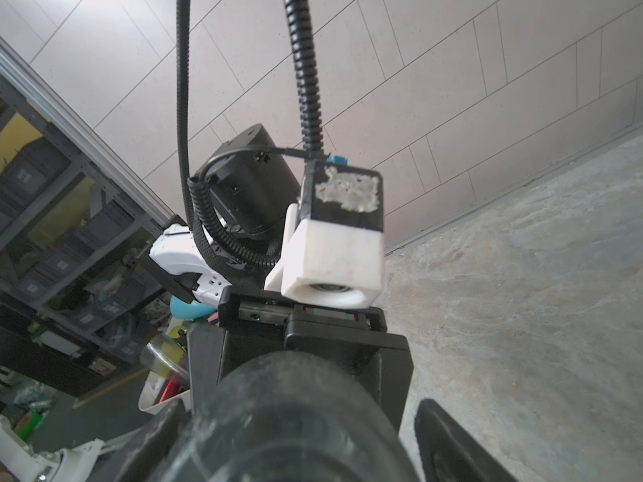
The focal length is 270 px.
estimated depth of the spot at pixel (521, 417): 35.3 centimeters
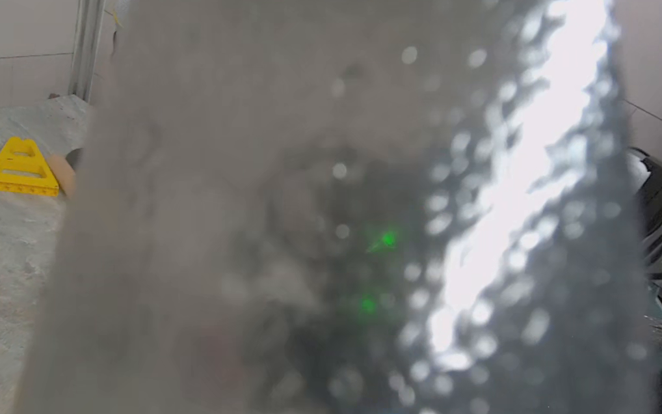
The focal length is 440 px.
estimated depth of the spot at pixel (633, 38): 68.2 centimeters
